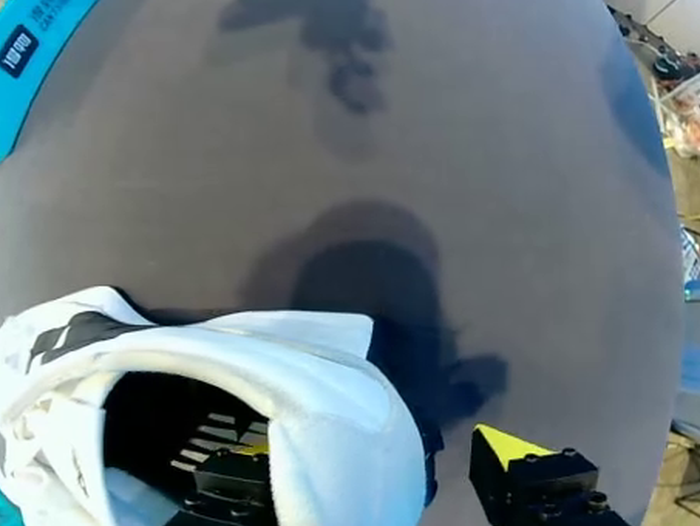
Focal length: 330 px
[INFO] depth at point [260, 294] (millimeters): 158
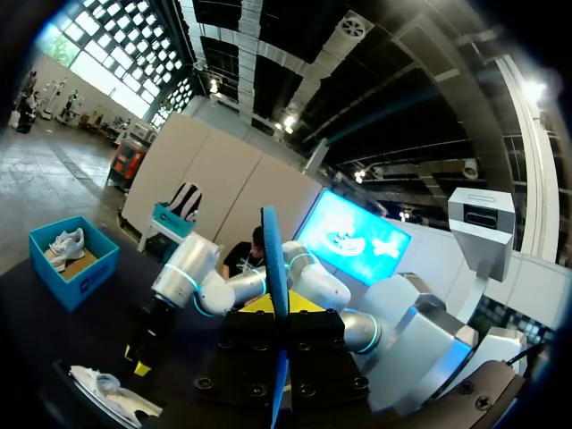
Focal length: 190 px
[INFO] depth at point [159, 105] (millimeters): 4687
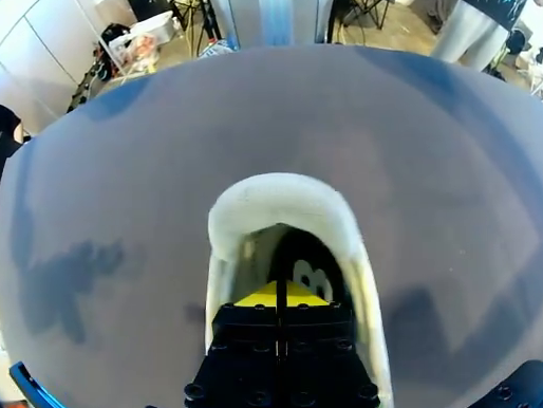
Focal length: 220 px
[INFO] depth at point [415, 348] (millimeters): 134
